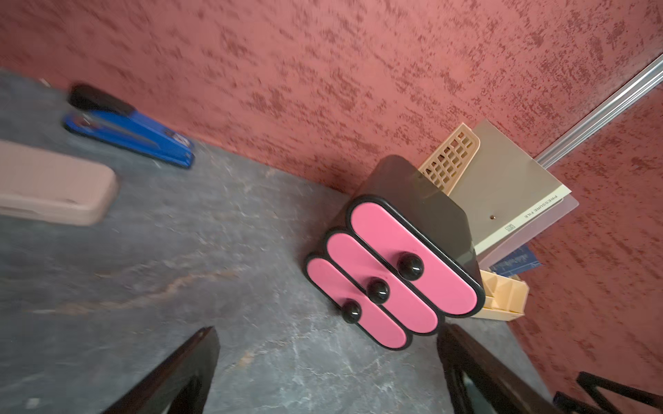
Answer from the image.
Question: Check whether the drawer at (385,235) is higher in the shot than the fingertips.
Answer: Yes.

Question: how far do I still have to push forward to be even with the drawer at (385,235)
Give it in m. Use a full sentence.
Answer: Depth-wise, along the approach, the drawer at (385,235) lies in front of the fingers by 0.171 metres.

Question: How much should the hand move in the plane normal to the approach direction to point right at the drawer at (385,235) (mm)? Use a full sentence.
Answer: In the tool frame, pointing the fingers straight at the drawer at (385,235) calls for a shift of 68 millimetres to the right and 68 millimetres down.

